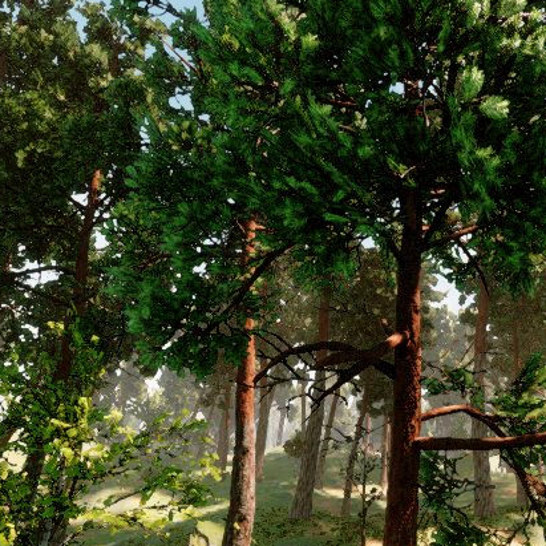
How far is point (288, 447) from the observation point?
49.4 metres

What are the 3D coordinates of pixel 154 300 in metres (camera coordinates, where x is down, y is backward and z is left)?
(0.31, -4.82, 1.24)

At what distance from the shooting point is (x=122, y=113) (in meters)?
19.7

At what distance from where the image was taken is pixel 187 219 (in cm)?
508

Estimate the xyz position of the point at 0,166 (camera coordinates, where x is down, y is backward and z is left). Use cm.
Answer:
(-475, -2137, 1209)

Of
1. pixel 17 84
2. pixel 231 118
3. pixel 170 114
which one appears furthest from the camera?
pixel 17 84

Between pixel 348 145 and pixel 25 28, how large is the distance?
98.7ft

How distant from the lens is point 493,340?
66.8 m

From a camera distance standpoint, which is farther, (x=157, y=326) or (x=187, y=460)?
(x=187, y=460)

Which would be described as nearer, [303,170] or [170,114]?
[303,170]

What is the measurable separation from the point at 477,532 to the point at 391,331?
3.43 metres

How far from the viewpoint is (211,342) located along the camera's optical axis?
4.88m

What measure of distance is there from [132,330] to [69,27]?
29.6 metres

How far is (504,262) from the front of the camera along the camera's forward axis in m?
4.15

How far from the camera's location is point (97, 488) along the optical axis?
4910 centimetres

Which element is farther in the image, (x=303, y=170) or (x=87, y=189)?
(x=87, y=189)

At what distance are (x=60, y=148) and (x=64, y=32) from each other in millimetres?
8958

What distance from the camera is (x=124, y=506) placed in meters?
43.2

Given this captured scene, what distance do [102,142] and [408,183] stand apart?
21.0 m

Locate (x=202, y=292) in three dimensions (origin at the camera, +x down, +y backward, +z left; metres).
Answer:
(0.23, -4.96, 0.76)

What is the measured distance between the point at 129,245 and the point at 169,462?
6460 centimetres

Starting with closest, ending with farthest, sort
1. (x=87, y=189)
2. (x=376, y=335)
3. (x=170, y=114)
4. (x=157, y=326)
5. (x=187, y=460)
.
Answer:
(x=157, y=326)
(x=170, y=114)
(x=87, y=189)
(x=376, y=335)
(x=187, y=460)

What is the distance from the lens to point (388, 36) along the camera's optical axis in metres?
2.90
